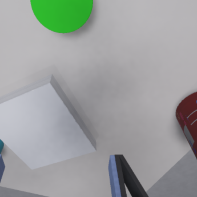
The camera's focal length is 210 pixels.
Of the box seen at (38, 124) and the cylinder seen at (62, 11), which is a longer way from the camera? box
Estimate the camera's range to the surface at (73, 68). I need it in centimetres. 29.2
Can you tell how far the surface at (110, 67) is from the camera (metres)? 0.295
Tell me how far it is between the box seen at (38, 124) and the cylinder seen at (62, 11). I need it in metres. 0.178
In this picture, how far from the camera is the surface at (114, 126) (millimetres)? 363
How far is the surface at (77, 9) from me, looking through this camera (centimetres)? 20.9
